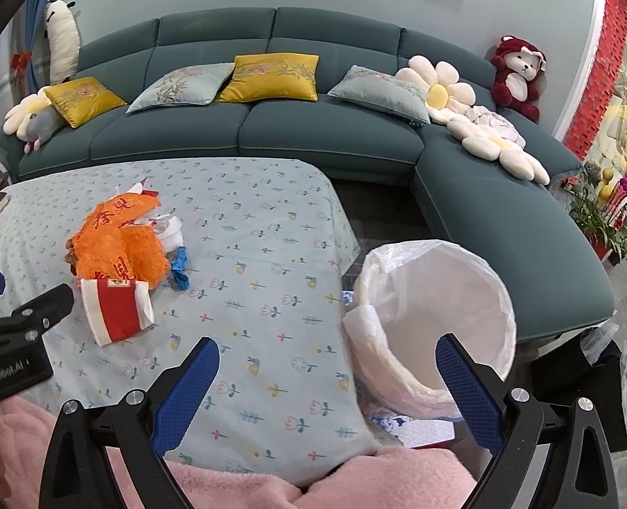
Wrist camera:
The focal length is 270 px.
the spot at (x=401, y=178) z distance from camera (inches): 40.6
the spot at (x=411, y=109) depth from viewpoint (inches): 36.7
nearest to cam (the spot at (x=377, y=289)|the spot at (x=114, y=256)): spot at (x=114, y=256)
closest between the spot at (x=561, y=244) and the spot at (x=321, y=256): spot at (x=321, y=256)
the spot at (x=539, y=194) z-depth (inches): 29.3
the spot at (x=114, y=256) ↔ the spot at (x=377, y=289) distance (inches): 14.3
